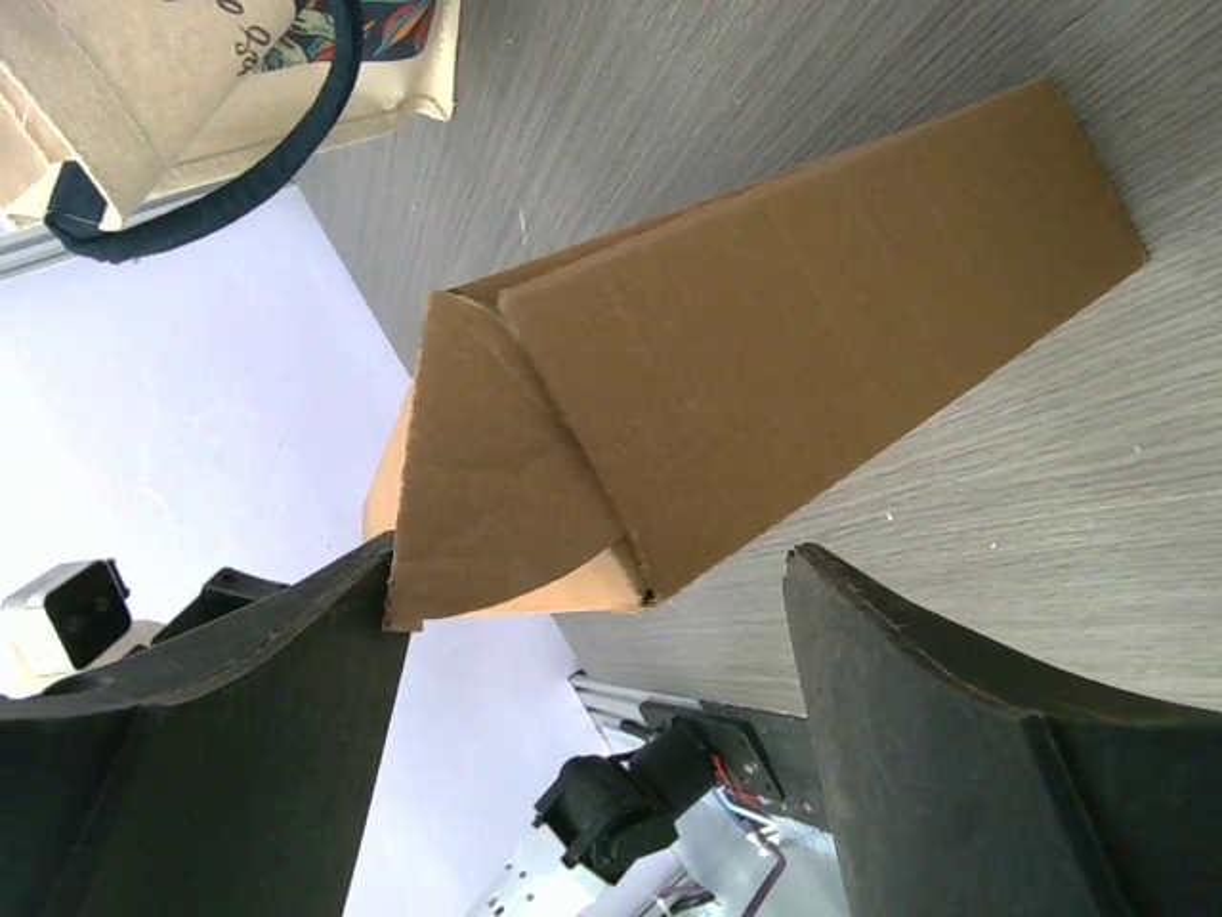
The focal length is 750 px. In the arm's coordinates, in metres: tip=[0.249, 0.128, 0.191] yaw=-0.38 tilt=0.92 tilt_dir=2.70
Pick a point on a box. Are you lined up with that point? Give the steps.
Box: at (631, 400)
Spot straight below the gripper: (599, 548)
Error right in the image ≈ -0.001 m
Error up in the image ≈ 0.035 m
Image right, in the arm's axes = (cos(yaw), sin(yaw)) = (cos(-0.38), sin(-0.38)) = (0.929, -0.371)
Image up, in the arm's axes = (-sin(yaw), cos(yaw)) = (0.371, 0.929)
Move = error right × image right + error up × image up = -0.001 × (0.929, -0.371) + 0.035 × (0.371, 0.929) = (0.012, 0.033) m
Target = tip + move = (0.249, 0.128) + (0.012, 0.033) = (0.261, 0.161) m
Length of the move = √(0.012² + 0.033²) = 0.035 m
Lined up (within 0.02 m)? 0.035 ≥ 0.02, so no
